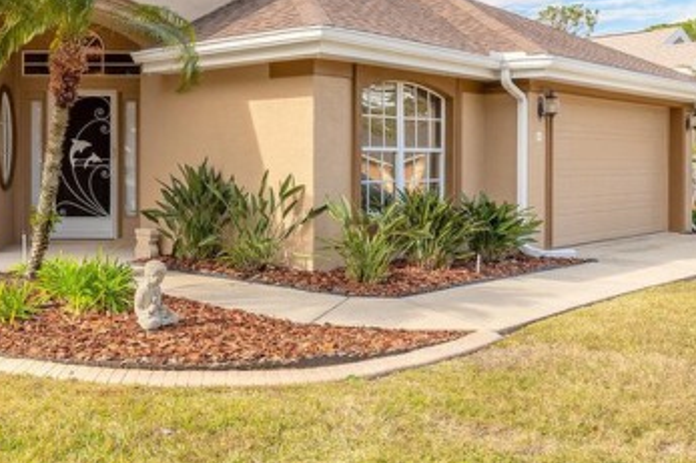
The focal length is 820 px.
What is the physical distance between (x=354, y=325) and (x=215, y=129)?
4904 mm

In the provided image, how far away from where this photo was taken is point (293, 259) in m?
11.5

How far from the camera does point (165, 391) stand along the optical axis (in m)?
6.08

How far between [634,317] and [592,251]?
595 cm

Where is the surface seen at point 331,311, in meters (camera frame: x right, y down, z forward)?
(-0.22, 0.86, 9.19)

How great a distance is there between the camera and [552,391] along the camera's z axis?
6515 mm

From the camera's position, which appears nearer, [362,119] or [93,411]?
[93,411]

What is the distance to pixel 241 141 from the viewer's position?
39.0 feet

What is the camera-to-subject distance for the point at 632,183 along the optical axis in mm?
17849

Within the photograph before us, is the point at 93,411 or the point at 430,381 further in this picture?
the point at 430,381

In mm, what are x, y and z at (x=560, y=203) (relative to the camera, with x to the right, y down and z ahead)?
(3662, -551, 15226)

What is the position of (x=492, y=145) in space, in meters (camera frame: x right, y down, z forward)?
(2.43, -1.54, 14.72)

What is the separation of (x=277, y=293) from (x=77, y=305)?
2839 mm

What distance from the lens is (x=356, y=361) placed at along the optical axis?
713 centimetres

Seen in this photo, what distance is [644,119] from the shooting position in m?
18.1

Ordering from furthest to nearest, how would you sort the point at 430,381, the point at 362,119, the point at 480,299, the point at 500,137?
the point at 500,137 → the point at 362,119 → the point at 480,299 → the point at 430,381

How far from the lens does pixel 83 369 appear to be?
257 inches

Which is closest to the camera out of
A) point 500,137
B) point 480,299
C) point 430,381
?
point 430,381

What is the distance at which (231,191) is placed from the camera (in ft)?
38.4

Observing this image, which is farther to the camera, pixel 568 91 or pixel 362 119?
pixel 568 91

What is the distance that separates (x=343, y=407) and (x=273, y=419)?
0.58 metres

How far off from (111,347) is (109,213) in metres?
7.26

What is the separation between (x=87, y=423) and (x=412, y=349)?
3170mm
